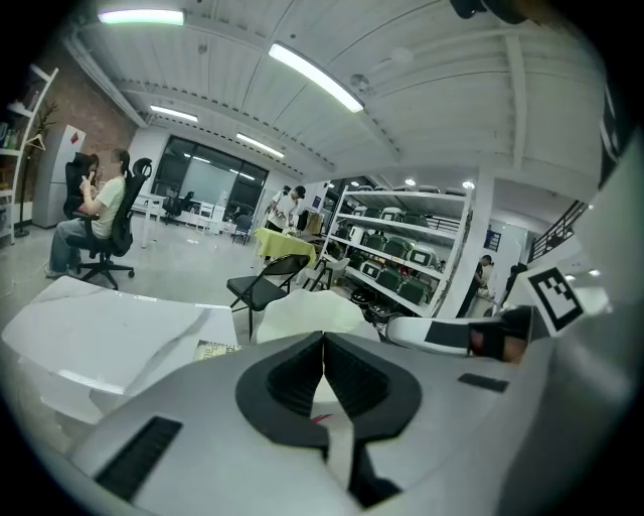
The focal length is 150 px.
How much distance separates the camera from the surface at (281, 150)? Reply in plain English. Maybe 3.50 m.
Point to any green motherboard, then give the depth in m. I don't see any green motherboard in this image.
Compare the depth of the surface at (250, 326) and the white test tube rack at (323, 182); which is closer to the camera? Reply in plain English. This image doesn't seem to have a white test tube rack in it.
